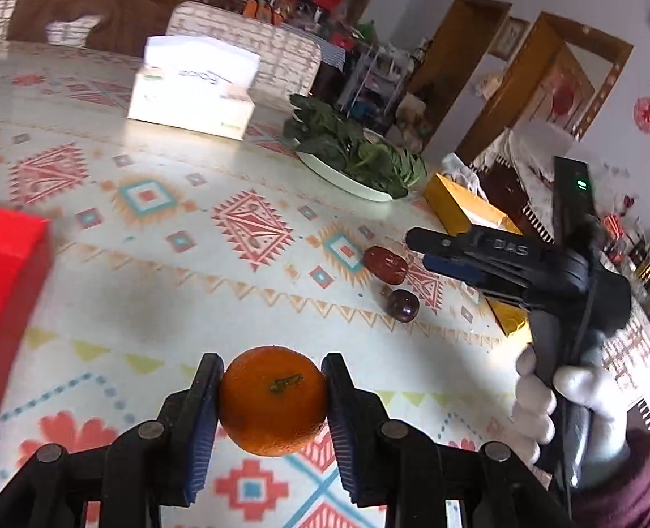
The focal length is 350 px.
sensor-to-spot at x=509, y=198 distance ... 1600 mm
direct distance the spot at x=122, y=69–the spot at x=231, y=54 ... 238 mm
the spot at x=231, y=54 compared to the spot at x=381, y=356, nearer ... the spot at x=381, y=356
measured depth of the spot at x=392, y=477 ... 68 mm
